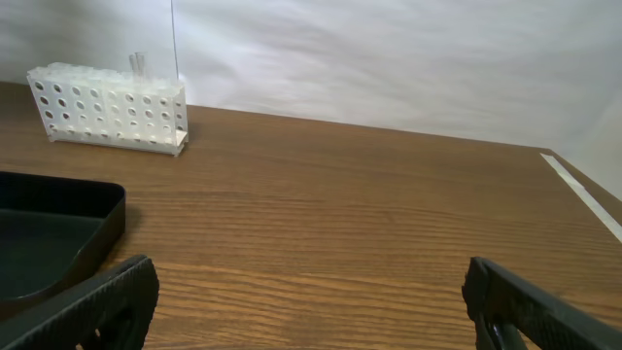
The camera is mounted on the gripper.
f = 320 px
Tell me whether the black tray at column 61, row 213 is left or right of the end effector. left
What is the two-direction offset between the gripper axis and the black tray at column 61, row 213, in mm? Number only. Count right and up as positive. (-261, -114)
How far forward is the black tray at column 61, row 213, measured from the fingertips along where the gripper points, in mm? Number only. 193
